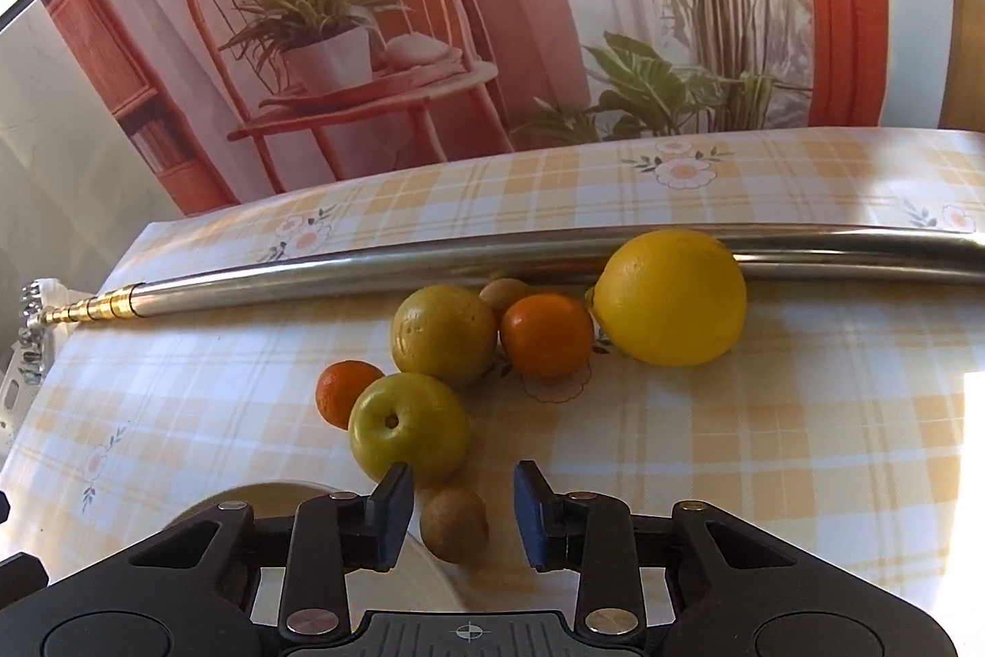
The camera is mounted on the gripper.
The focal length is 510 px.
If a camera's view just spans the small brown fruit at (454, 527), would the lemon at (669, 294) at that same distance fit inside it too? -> no
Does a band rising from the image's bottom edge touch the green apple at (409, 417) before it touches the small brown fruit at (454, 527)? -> no
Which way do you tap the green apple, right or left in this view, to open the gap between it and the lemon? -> left
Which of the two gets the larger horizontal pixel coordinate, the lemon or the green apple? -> the lemon
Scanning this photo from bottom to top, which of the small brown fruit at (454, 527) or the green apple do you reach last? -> the green apple
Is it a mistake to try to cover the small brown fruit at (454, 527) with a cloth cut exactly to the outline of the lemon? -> no
